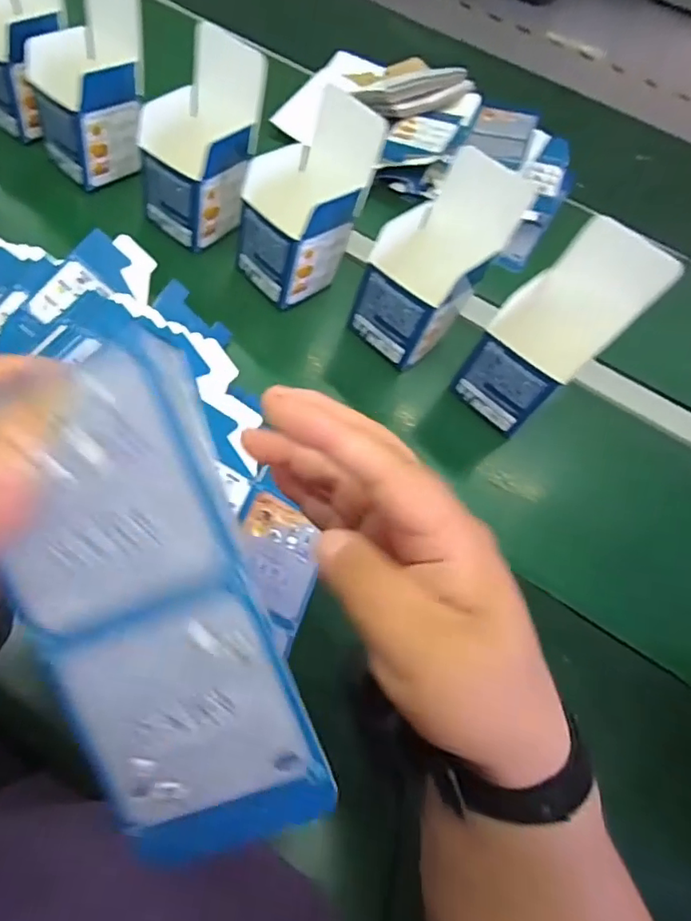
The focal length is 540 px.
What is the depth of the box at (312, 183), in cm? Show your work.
Edges: (344, 90), (265, 297)
Real size ≈ 22.1 cm
Apparent size = √((344 − 265)² + (297 − 90)²) = 222 px
Depth = focal length × real size ÷ apparent size = 540 × 22.1 ÷ 222 = 53.8 cm
